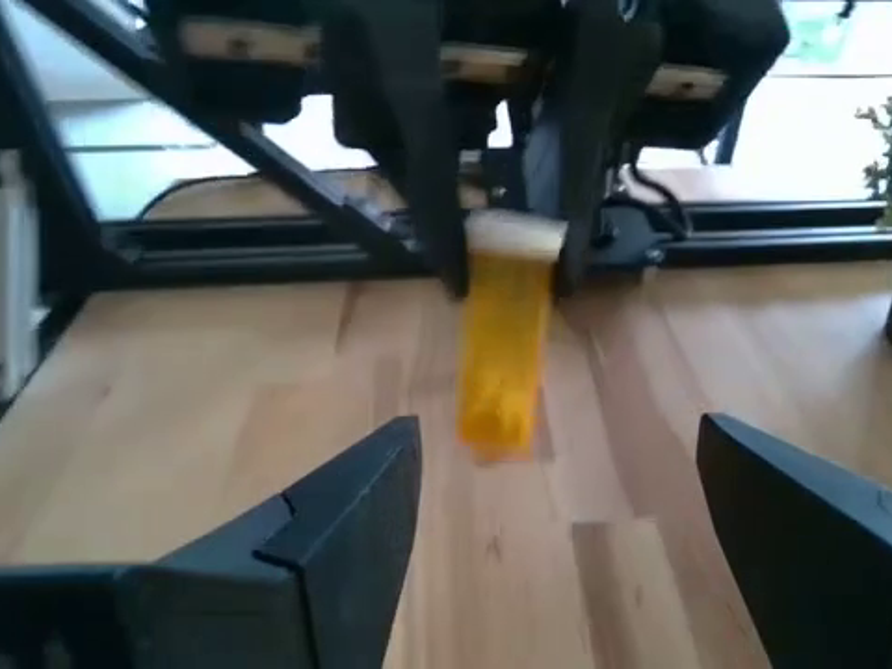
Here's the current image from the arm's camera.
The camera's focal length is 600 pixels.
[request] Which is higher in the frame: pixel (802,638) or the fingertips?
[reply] The fingertips
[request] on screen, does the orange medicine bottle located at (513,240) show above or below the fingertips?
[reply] Above
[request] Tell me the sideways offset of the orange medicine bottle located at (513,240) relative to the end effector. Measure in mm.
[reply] Left 10 mm
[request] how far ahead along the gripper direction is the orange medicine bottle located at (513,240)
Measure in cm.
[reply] 4.7 cm
